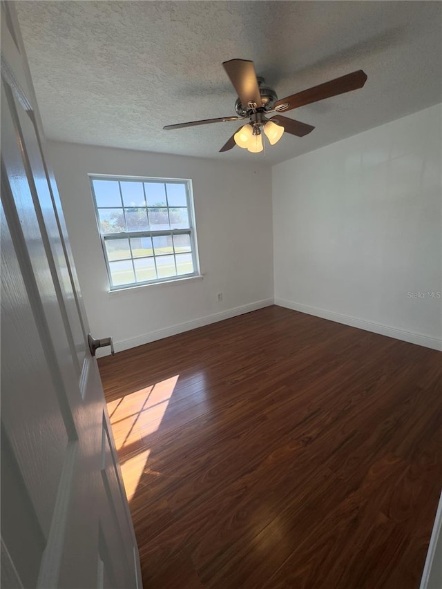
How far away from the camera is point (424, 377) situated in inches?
85.7

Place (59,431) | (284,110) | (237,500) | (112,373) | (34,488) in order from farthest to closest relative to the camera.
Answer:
(112,373), (284,110), (237,500), (59,431), (34,488)

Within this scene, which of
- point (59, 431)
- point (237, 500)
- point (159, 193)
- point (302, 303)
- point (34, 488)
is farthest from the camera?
point (302, 303)

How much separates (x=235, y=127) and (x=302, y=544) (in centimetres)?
296

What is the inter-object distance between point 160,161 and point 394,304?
3.25m

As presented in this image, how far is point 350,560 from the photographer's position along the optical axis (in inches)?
41.6

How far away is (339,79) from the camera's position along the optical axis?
1.26 meters

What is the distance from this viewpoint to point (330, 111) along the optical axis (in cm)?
213

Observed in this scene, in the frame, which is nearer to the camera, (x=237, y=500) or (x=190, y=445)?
(x=237, y=500)

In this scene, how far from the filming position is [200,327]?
141 inches

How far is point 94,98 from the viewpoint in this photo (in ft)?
5.56

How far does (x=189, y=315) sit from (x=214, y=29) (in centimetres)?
283

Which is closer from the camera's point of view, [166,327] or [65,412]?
[65,412]

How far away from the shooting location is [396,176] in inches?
103

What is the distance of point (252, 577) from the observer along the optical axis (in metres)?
1.03

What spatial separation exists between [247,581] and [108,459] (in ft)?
2.79

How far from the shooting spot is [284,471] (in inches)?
56.6

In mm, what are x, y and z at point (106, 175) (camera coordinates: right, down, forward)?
(-1260, -1310, 2686)

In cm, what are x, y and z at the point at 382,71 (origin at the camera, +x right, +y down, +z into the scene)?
(109, -150, 164)

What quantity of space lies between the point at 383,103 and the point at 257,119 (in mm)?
1326

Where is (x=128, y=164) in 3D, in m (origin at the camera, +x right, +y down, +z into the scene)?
(-1.05, -1.47, 2.75)

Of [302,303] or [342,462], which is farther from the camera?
[302,303]

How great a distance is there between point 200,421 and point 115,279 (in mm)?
1944
